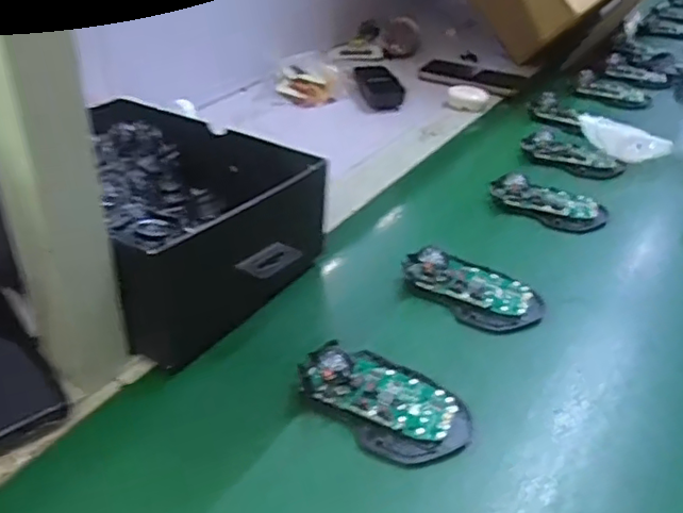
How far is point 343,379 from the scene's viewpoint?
0.43m

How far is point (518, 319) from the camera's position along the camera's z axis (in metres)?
0.51

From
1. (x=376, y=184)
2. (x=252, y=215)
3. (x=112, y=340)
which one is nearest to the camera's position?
(x=112, y=340)

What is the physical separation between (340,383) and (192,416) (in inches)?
3.89

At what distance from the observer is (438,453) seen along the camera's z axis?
400mm

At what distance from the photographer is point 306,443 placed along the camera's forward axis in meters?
0.40

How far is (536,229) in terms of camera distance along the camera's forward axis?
0.64 metres

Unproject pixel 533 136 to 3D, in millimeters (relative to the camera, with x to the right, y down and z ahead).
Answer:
(239, -149, 799)

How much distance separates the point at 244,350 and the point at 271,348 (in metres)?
0.02

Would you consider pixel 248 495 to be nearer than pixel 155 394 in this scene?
Yes

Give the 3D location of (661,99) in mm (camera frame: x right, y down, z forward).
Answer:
(510, -250, 1024)

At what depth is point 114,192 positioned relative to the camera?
1.789 feet

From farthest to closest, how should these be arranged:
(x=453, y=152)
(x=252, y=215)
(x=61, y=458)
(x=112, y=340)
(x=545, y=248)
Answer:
(x=453, y=152) → (x=545, y=248) → (x=252, y=215) → (x=112, y=340) → (x=61, y=458)

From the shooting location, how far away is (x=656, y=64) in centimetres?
118.0

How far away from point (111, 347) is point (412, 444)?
203 millimetres

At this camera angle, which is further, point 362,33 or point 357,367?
point 362,33

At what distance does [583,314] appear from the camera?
0.54 meters

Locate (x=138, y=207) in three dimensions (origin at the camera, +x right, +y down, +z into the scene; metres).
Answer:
(-0.176, -0.043, 0.557)

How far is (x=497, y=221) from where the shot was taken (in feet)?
2.16

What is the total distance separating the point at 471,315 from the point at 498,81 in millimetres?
639

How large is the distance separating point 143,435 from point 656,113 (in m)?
0.92

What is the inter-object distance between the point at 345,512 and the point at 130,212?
315 mm

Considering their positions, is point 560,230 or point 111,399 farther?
point 560,230
